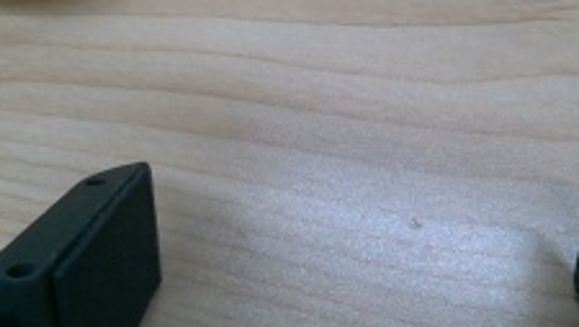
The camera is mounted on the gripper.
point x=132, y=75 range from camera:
12.6 centimeters
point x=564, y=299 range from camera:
9.8 centimeters
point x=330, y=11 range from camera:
13.3 centimeters
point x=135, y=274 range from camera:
8.4 centimeters
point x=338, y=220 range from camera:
10.7 centimeters
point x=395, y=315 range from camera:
9.8 centimeters
